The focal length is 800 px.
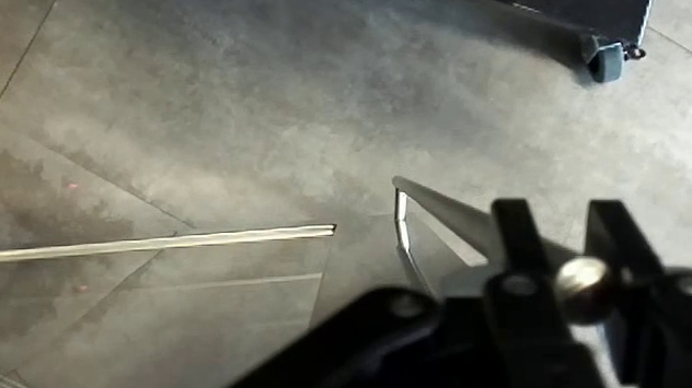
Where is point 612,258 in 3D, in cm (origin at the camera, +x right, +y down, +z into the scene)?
(5.2, 1.3, 15.3)

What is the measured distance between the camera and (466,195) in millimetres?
913

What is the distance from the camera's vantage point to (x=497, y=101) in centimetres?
90.6

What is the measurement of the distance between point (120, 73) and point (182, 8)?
10.0 cm

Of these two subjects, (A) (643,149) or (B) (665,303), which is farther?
(A) (643,149)

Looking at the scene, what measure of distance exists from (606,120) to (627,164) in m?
0.057

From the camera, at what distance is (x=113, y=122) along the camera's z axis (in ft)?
3.008

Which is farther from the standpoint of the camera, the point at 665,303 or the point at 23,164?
the point at 23,164

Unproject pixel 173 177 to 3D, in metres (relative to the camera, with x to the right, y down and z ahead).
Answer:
(-0.192, -0.019, 0.919)

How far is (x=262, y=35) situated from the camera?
2.977 feet

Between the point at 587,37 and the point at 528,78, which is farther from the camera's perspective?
the point at 528,78

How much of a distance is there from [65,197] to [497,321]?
34.33 inches

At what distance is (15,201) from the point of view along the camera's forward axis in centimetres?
92.4

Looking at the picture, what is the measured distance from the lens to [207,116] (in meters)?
0.914

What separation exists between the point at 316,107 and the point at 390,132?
8.8 centimetres

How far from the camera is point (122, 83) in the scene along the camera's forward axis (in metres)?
0.914

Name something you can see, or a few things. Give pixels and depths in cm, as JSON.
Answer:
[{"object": "steel bar handle", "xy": [583, 286], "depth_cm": 14.5}]

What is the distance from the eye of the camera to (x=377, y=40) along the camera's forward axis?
90.5cm
